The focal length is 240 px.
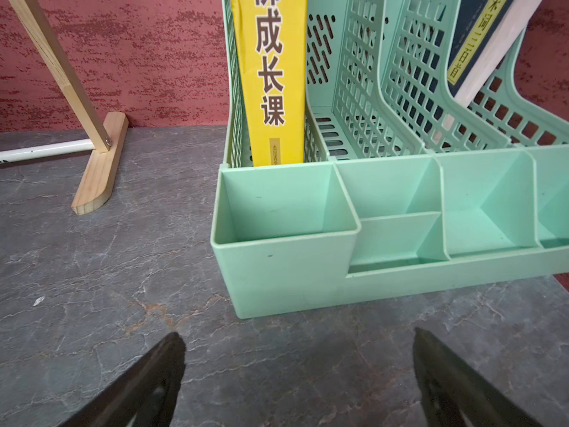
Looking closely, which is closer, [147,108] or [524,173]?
[524,173]

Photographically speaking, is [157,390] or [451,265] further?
[451,265]

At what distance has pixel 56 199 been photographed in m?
0.287

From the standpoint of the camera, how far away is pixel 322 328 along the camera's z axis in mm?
186

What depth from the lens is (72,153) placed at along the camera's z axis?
0.349 meters

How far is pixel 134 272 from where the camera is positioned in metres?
0.221

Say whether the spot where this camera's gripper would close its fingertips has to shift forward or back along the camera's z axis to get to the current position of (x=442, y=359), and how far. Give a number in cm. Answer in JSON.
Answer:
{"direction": "back", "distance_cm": 2.1}

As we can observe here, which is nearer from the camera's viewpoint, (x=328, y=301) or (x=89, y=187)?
(x=328, y=301)

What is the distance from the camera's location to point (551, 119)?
226mm

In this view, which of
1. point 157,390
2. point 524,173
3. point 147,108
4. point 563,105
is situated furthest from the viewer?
point 147,108

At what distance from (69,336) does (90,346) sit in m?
0.020

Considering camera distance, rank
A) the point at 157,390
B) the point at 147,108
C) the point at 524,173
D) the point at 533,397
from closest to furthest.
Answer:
the point at 157,390, the point at 533,397, the point at 524,173, the point at 147,108

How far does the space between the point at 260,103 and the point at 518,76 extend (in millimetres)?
347

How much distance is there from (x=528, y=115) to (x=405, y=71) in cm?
15.4

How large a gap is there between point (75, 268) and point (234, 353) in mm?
168

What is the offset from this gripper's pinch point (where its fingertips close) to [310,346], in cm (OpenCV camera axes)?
(1.5, 4.2, 8.1)

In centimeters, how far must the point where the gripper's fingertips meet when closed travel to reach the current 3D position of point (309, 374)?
8.9

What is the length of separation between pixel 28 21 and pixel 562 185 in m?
0.519

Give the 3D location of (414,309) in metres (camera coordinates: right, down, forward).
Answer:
(0.108, 0.073, 0.194)

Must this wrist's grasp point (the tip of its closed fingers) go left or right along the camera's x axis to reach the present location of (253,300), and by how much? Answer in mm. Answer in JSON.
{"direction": "left", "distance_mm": 26}

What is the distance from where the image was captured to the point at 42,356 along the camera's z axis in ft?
0.583

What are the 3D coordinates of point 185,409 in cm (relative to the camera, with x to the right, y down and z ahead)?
(-6.2, 11.5, 15.5)

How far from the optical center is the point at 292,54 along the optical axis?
13.6cm

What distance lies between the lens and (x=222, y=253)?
133mm

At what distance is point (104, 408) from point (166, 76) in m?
0.424

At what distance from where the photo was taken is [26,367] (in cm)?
17.3

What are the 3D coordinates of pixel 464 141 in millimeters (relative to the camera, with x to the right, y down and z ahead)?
(187, -69, 239)
